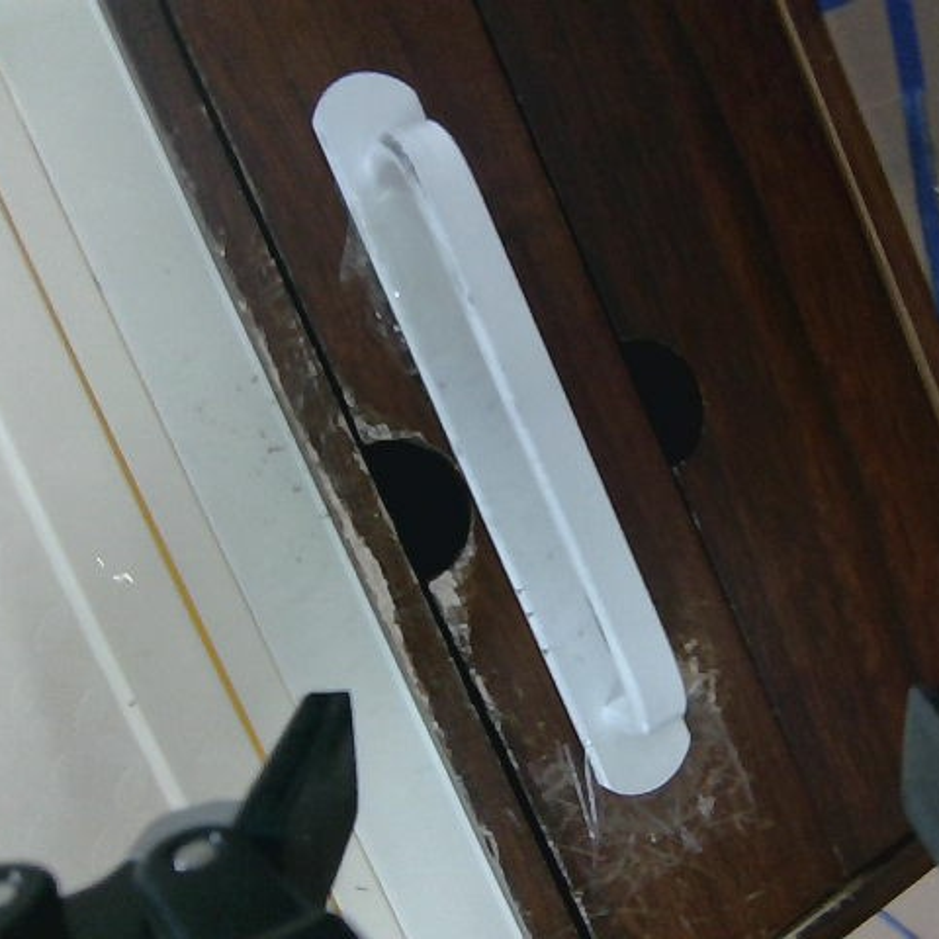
What length does the handle located at column 509, row 531 have? I need it in meters. Reply in plain English. A ruler laid along the handle located at column 509, row 531 would read about 0.208 m.
How far off is the handle located at column 509, row 531 from whoever took this picture? I need it in meters. Reply in plain English. The camera sees the handle located at column 509, row 531 at a depth of 0.242 m.
